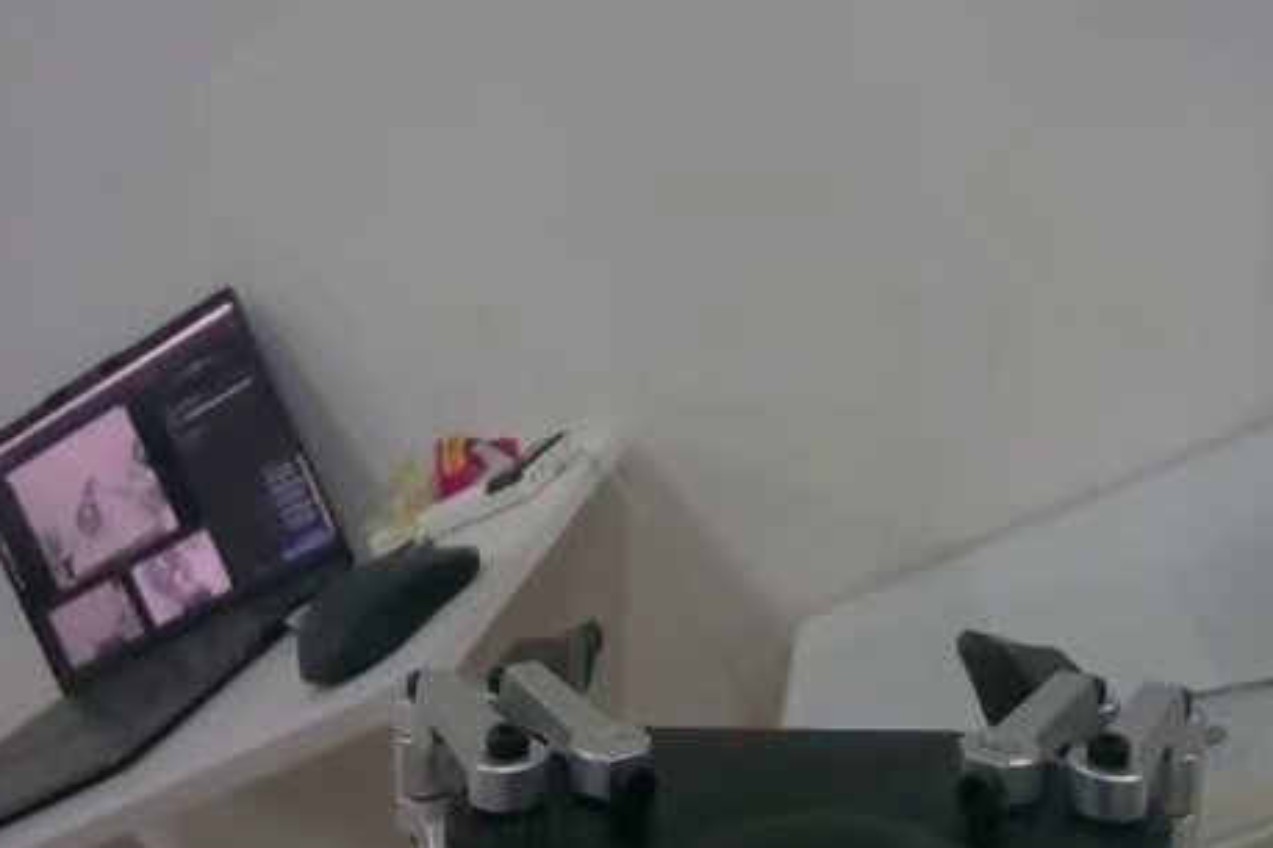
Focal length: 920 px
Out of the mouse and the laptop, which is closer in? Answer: The mouse.
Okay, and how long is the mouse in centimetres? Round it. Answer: Approx. 10cm.
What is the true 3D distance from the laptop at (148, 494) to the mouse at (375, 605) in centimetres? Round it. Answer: Approx. 46cm.
